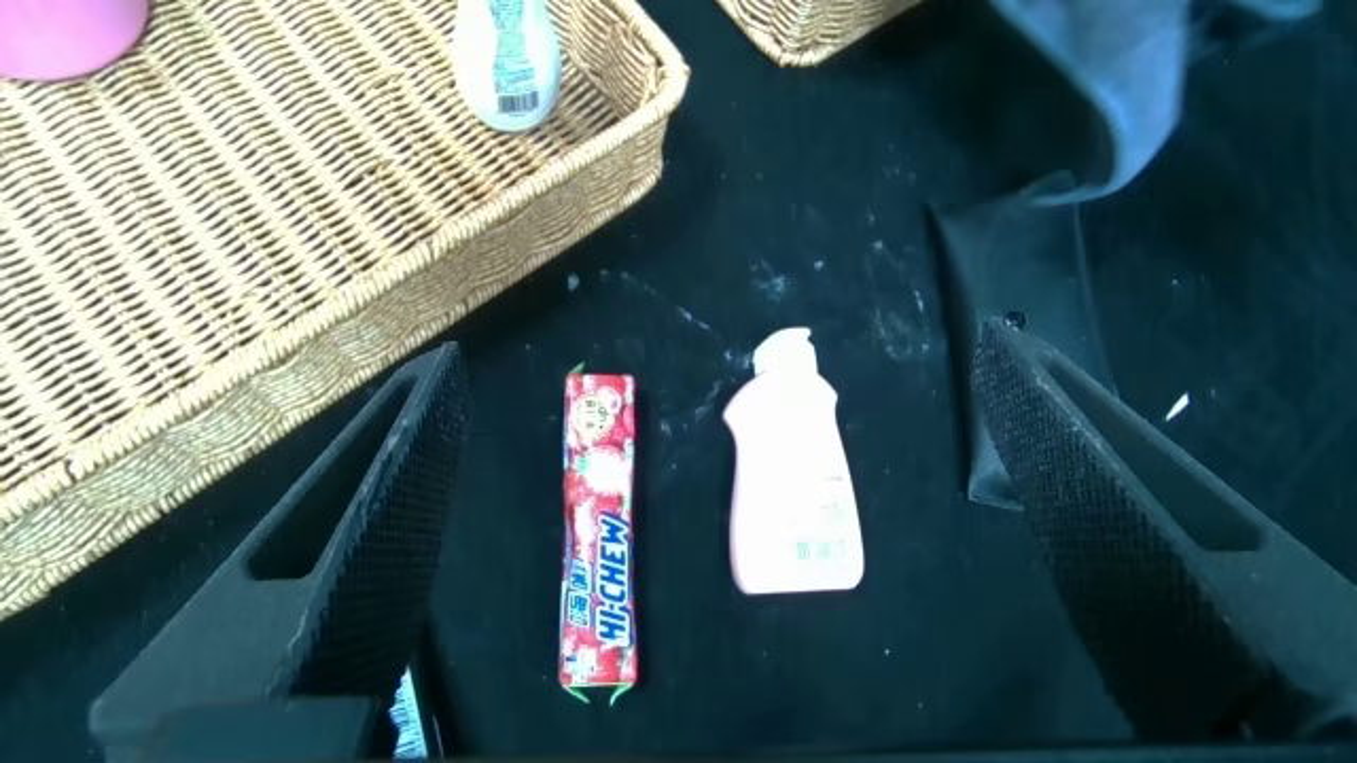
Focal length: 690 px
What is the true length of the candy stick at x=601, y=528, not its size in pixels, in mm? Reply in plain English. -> Around 125 mm, longest side.
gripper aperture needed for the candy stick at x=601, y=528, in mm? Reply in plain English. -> I'd say 27 mm.
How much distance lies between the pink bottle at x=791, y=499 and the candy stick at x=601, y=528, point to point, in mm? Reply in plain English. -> Roughly 79 mm in a straight line.
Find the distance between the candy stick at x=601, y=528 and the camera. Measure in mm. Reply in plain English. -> 277 mm or so.
